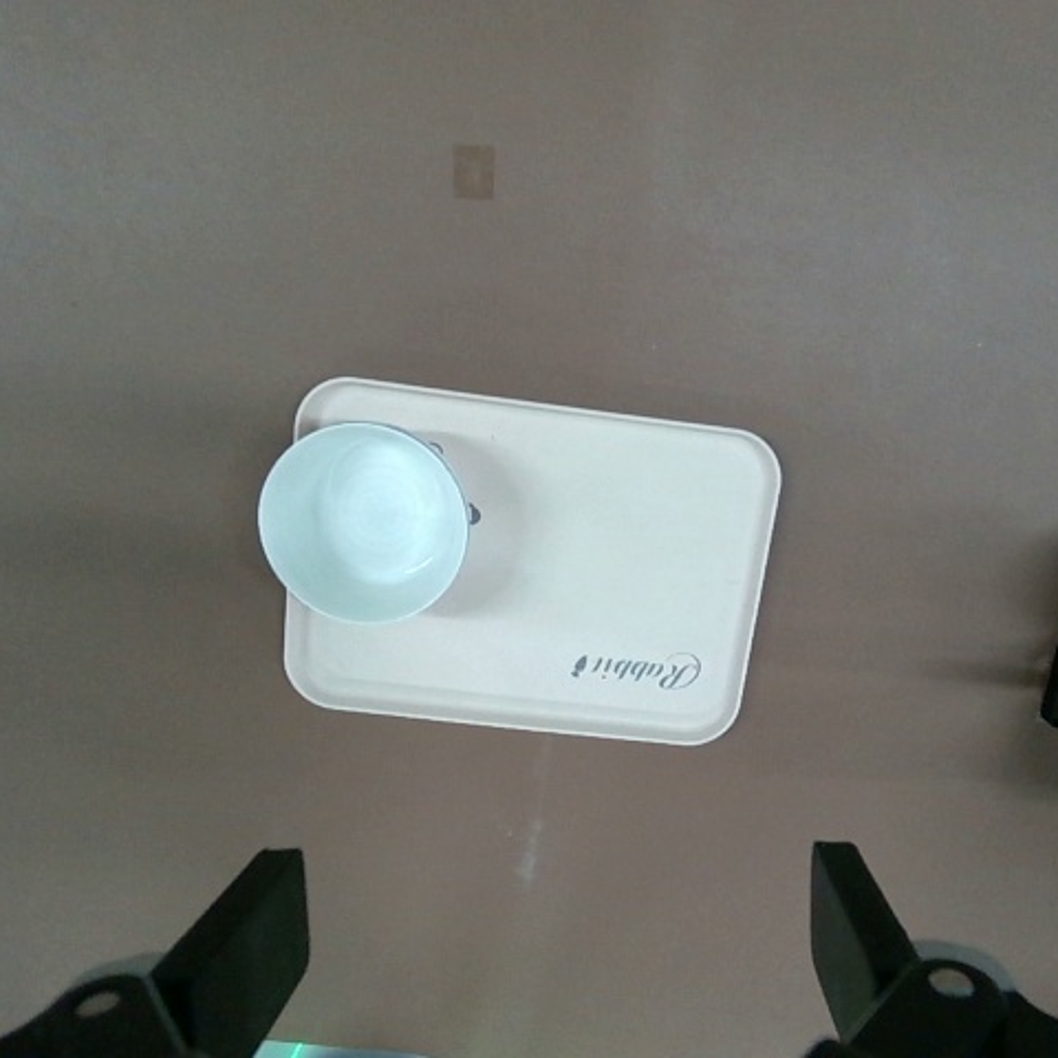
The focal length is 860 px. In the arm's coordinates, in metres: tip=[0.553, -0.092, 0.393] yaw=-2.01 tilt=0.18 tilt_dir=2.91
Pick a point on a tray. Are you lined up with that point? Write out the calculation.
Tray: pixel (611, 571)
Spot straight below the gripper: (576, 473)
Offset right in the image ≈ 0.020 m
Offset up in the image ≈ -0.067 m
Image right, in the arm's axes = (cos(yaw), sin(yaw)) = (cos(-2.01), sin(-2.01)) = (-0.425, -0.905)
Image up, in the arm's axes = (-sin(yaw), cos(yaw)) = (0.905, -0.425)
Move = offset right × image right + offset up × image up = 0.020 × (-0.425, -0.905) + (-0.067) × (0.905, -0.425) = (-0.069, 0.010) m
Target = tip + move = (0.553, -0.092) + (-0.069, 0.010) = (0.484, -0.082) m
Distance to move = √((-0.069)² + 0.010²) = 0.070 m
Lined up (within 0.02 m)? 0.070 ≥ 0.02, so no
